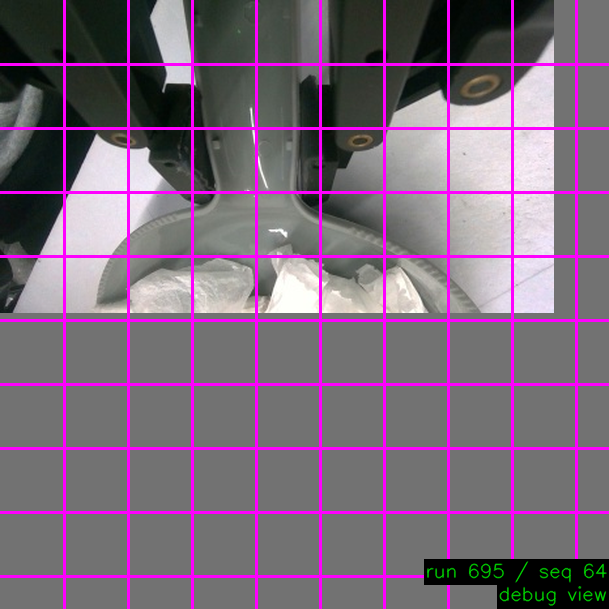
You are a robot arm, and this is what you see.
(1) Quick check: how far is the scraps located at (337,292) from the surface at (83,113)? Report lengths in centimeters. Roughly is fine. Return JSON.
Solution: {"estimate_cm": 10}
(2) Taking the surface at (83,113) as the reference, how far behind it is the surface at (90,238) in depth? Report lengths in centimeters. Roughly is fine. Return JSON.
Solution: {"estimate_cm": 11}
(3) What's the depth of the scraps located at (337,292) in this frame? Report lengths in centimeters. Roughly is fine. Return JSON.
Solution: {"estimate_cm": 11}
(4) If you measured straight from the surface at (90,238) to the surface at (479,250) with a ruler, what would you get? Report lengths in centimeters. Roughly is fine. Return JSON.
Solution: {"estimate_cm": 21}
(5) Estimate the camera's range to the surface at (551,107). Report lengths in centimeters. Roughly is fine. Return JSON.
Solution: {"estimate_cm": 10}
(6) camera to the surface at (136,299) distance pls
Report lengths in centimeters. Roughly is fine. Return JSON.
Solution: {"estimate_cm": 13}
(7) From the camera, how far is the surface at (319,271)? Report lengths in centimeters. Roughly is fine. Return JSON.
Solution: {"estimate_cm": 11}
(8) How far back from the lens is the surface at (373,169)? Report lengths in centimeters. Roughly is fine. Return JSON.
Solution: {"estimate_cm": 12}
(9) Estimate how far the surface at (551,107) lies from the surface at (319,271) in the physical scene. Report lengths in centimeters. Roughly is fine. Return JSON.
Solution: {"estimate_cm": 10}
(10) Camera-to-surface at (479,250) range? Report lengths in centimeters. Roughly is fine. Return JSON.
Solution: {"estimate_cm": 12}
